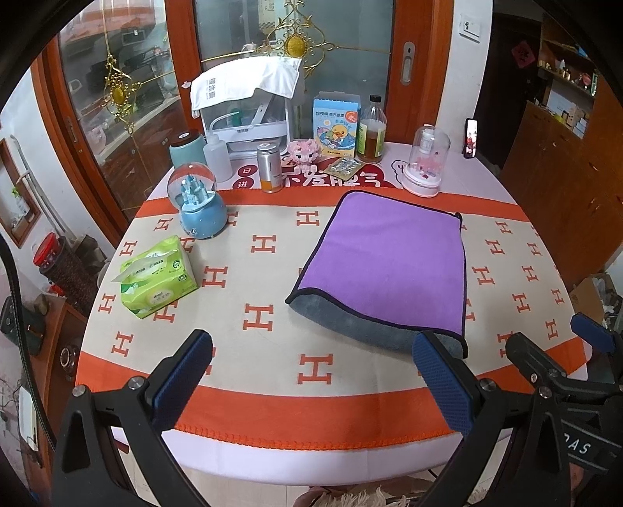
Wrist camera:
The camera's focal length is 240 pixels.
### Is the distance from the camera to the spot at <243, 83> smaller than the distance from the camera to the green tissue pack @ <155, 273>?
No.

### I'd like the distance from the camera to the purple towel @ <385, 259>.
About 41.9cm.

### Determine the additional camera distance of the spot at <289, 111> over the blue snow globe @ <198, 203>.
About 14.1cm.

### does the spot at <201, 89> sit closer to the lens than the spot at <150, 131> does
Yes.

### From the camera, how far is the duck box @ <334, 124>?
About 57.3cm.

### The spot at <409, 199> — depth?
About 52.9cm.

